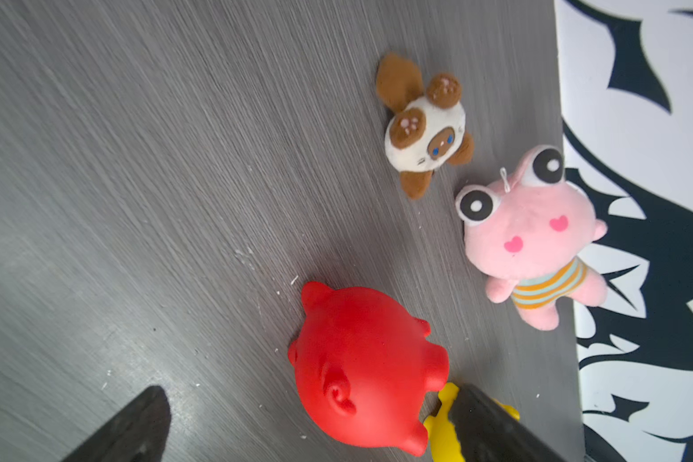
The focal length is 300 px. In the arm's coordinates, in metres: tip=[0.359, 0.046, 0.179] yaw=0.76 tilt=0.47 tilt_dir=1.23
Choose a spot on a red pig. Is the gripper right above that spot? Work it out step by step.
Red pig: at (365, 371)
Spot straight below the gripper: (220, 251)
Gap right in the image ≈ 0.070 m
Gap up in the image ≈ -0.056 m
Image right, in the arm's axes = (cos(yaw), sin(yaw)) = (cos(0.76), sin(0.76)) = (0.725, 0.689)
Image up, in the arm's axes = (-sin(yaw), cos(yaw)) = (-0.689, 0.725)
Move = gap right · image right + gap up · image up = 0.070 · (0.725, 0.689) + (-0.056) · (-0.689, 0.725) = (0.089, 0.008) m
New position = tip + move = (0.359, 0.046) + (0.089, 0.008) = (0.448, 0.054) m
Length of the move = √(0.089² + 0.008²) = 0.089 m
Lined up (within 0.02 m)? 0.089 ≥ 0.02, so no
